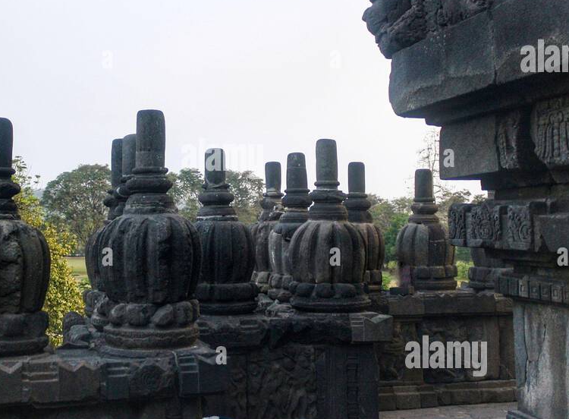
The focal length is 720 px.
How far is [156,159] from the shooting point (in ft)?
16.5

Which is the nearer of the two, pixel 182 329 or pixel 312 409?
pixel 182 329

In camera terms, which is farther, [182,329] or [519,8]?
[182,329]

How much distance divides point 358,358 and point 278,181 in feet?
18.4

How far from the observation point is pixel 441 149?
398 cm

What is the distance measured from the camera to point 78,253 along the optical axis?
80.2 feet

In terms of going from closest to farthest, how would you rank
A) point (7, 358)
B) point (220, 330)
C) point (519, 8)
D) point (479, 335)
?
1. point (519, 8)
2. point (7, 358)
3. point (220, 330)
4. point (479, 335)

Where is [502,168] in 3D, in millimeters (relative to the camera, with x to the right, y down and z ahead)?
(1013, -194, 3460)

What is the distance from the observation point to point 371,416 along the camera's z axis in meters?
6.65

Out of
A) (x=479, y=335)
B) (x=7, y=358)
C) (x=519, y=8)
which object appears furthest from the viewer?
(x=479, y=335)

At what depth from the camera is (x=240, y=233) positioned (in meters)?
6.67

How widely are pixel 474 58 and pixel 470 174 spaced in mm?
646

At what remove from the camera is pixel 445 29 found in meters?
3.58

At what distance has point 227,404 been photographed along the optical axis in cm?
633

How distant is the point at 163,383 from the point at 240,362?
2.05 m

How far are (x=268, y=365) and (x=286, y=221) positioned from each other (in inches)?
77.9

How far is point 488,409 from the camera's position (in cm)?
870

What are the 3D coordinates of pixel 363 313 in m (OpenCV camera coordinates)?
(0.70, 0.94, 6.63)

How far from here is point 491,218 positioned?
11.8ft

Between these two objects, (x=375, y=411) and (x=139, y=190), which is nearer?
(x=139, y=190)

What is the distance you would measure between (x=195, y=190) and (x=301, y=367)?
20.3m

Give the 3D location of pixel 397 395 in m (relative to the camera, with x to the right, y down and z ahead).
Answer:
(1.33, 2.21, 8.77)

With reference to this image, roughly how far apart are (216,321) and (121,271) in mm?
1809
